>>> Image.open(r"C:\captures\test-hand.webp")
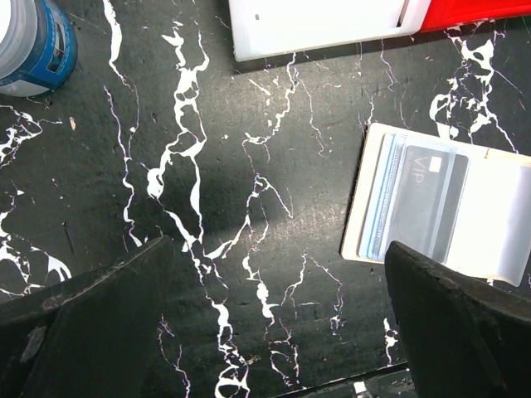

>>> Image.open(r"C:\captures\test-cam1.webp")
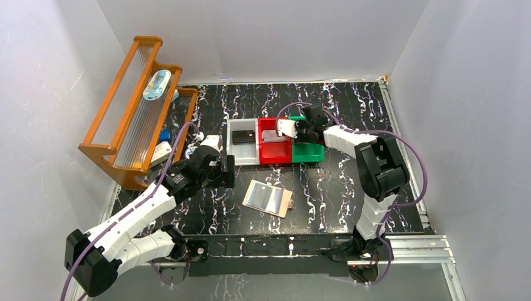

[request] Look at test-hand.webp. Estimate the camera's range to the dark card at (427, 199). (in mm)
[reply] 264
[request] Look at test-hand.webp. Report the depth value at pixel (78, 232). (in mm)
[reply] 247
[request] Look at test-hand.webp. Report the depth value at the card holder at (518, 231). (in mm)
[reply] 264
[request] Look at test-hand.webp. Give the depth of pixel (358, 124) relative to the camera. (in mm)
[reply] 261
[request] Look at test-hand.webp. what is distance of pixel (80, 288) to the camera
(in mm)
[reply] 91
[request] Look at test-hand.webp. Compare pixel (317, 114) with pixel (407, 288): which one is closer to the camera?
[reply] pixel (407, 288)
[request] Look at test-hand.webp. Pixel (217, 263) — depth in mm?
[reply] 262
